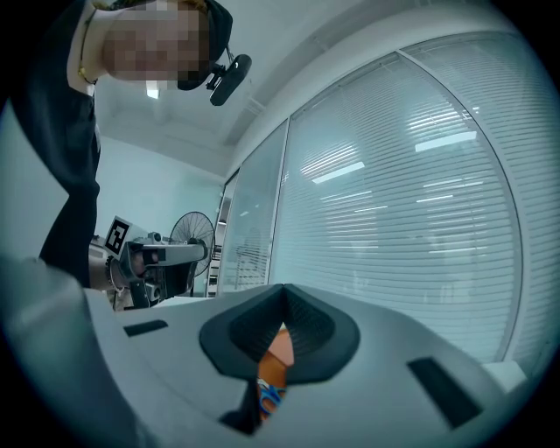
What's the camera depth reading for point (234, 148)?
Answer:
2.71 metres
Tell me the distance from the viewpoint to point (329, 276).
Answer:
0.51 metres
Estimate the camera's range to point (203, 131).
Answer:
2.27 metres
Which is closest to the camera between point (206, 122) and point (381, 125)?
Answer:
Point (381, 125)
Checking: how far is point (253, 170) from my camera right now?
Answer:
1.39 metres
